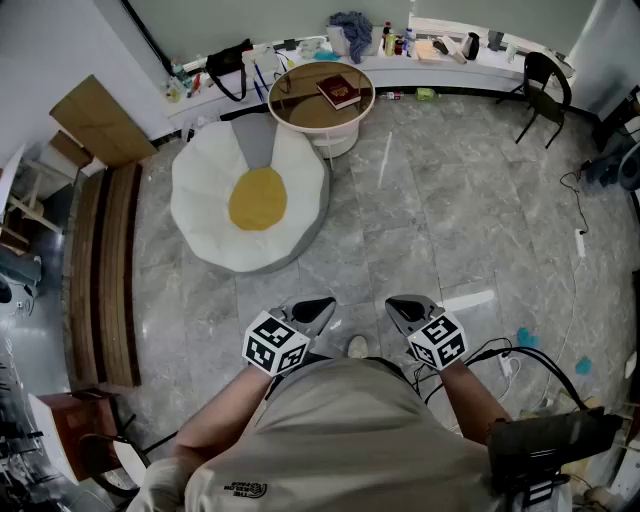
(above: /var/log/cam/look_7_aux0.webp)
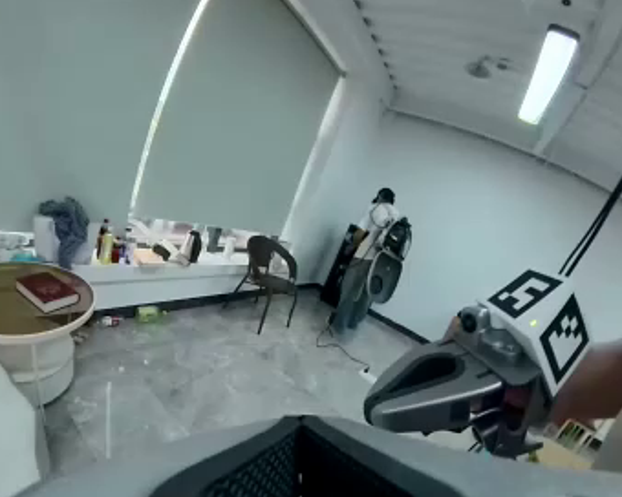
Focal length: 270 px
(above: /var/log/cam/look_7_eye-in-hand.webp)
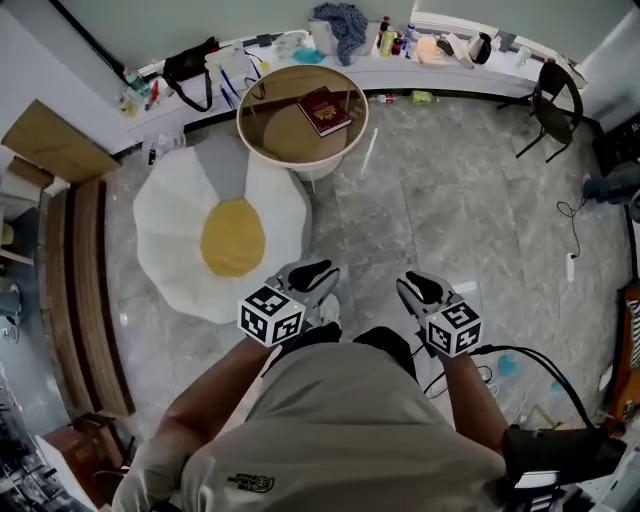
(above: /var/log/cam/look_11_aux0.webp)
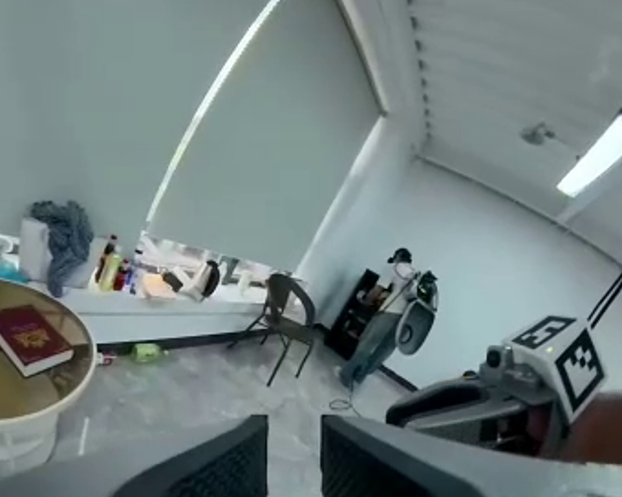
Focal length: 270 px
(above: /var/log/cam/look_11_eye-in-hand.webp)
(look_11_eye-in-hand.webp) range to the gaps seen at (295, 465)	119 cm
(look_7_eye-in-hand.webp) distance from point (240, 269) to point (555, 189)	370 cm
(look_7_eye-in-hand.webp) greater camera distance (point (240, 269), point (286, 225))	point (286, 225)
